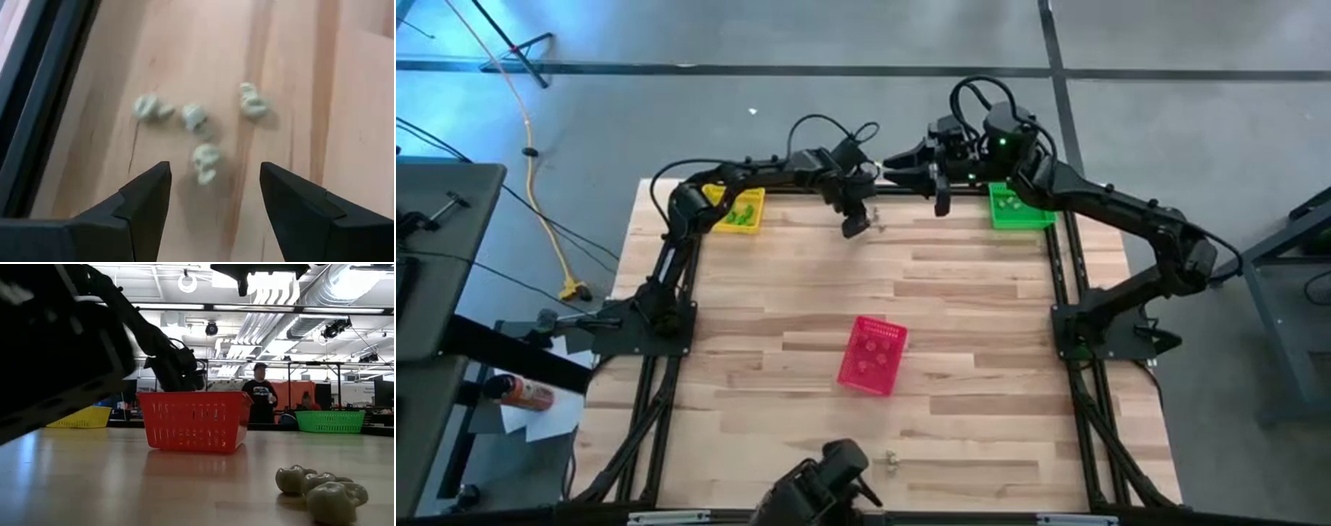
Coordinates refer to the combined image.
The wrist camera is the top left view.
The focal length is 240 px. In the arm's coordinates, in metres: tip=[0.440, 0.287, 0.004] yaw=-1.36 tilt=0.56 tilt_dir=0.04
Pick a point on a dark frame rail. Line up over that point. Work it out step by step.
Dark frame rail: pixel (31, 109)
Where the gripper would land: (215, 174)
Gap right in the picture: about -0.083 m
Gap up in the picture: about 0.027 m
Picture right, in the arm's axes = (cos(yaw), sin(yaw)) = (cos(-1.36), sin(-1.36)) = (0.209, -0.978)
Picture up, in the arm's axes = (-sin(yaw), cos(yaw)) = (0.978, 0.209)
Move = gap right * picture right + gap up * picture up = -0.083 * (0.209, -0.978) + 0.027 * (0.978, 0.209) = (0.009, 0.087) m
Goal = tip + move = (0.440, 0.287) + (0.009, 0.087) = (0.449, 0.374) m
Length of the move = sqrt(0.009^2 + 0.087^2) = 0.087 m
Lined up already (within 0.02 m)? 0.087 >= 0.02, so no
